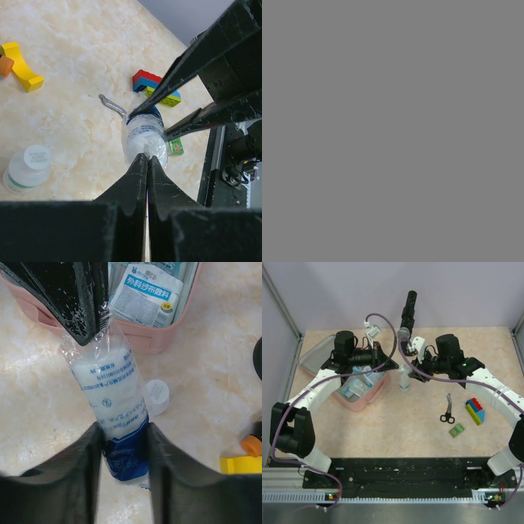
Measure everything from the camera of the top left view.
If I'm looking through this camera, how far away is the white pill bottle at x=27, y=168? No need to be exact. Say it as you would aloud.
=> ten inches
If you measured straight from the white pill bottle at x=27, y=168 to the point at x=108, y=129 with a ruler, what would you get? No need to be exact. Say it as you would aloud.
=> eight inches
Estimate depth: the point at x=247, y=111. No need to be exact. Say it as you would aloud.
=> six inches
